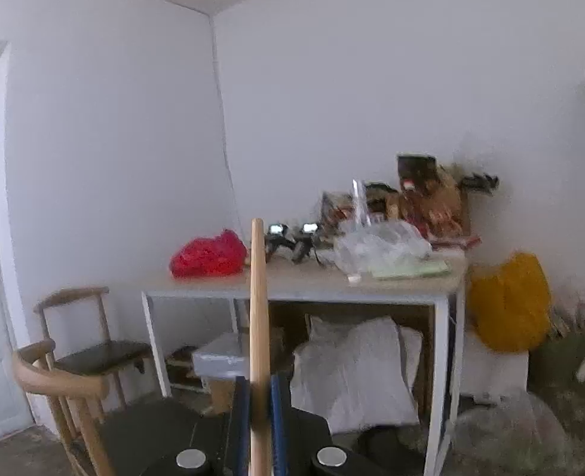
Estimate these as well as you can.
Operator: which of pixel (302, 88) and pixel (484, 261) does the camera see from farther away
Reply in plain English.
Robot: Pixel (302, 88) is further.
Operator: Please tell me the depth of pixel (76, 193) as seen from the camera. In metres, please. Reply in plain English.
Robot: 1.63 meters or so.
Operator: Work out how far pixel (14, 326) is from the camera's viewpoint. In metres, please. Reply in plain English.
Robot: It's roughly 1.38 meters from the lens.
